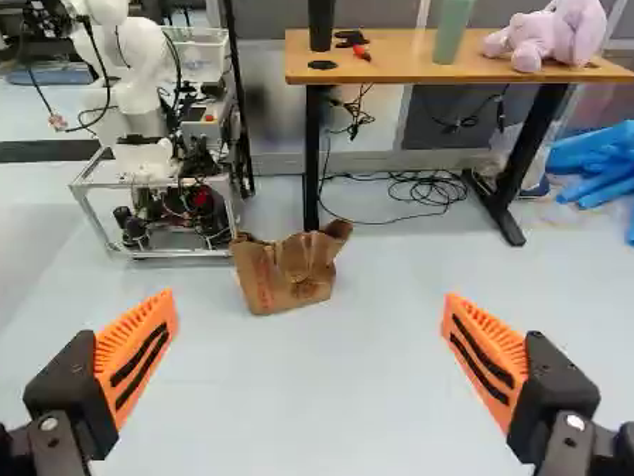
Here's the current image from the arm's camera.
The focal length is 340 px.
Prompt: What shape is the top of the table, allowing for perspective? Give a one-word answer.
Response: Rectangular

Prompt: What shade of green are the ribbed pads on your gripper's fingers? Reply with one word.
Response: Orange

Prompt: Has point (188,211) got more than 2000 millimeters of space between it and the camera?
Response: nope

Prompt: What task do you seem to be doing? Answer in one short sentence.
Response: I seem to be approaching a brown paper bag on the floor with my gripper open, perhaps to pick it up.

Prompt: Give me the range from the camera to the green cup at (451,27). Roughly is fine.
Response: about 975 millimeters

